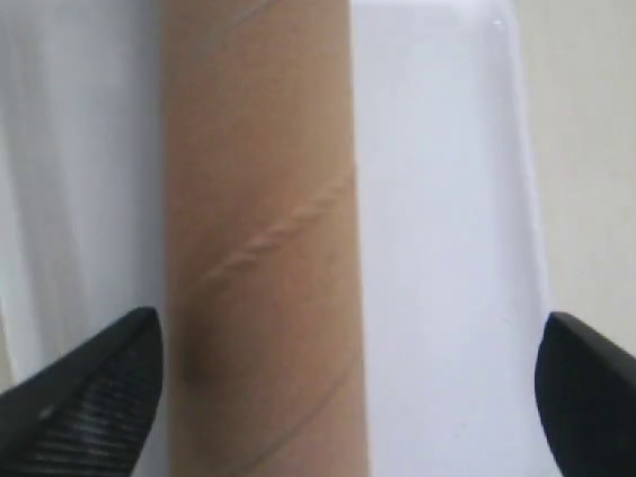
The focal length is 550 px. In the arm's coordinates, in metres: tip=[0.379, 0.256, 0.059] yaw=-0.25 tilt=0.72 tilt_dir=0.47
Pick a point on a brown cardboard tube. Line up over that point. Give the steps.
Brown cardboard tube: pixel (268, 418)
Spot straight below the gripper: (320, 338)
Error right in the image ≈ -0.010 m
Error up in the image ≈ -0.018 m
Image right, in the arm's axes = (cos(yaw), sin(yaw)) = (cos(-0.25), sin(-0.25)) = (0.969, -0.247)
Image up, in the arm's axes = (-sin(yaw), cos(yaw)) = (0.247, 0.969)
Move = error right × image right + error up × image up = -0.010 × (0.969, -0.247) + (-0.018) × (0.247, 0.969) = (-0.014, -0.015) m
Goal = tip + move = (0.379, 0.256) + (-0.014, -0.015) = (0.365, 0.241) m
Distance to move = √((-0.014)² + (-0.015)²) = 0.021 m
Lined up already (within 0.02 m)? 0.021 ≥ 0.02, so no
